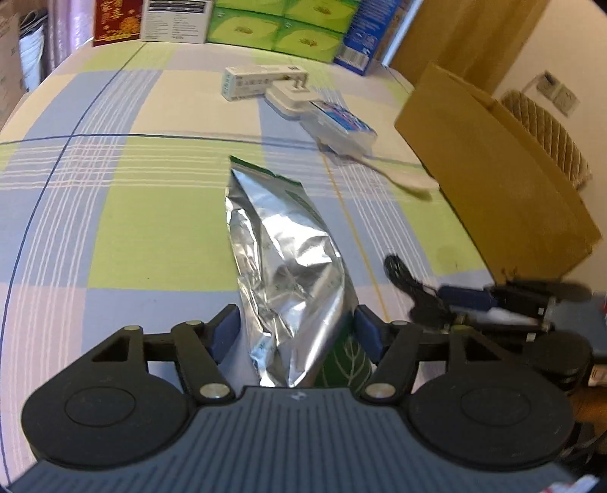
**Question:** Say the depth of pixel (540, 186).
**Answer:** In this image, the depth of pixel (540, 186) is roughly 21.1 centimetres.

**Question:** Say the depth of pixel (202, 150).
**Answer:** In this image, the depth of pixel (202, 150) is roughly 25.5 centimetres.

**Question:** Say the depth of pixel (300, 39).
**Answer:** In this image, the depth of pixel (300, 39) is roughly 45.4 centimetres.

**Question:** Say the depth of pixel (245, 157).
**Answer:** In this image, the depth of pixel (245, 157) is roughly 26.8 centimetres.

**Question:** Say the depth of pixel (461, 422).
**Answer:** In this image, the depth of pixel (461, 422) is roughly 4.4 centimetres.

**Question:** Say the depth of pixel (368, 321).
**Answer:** In this image, the depth of pixel (368, 321) is roughly 12.1 centimetres.

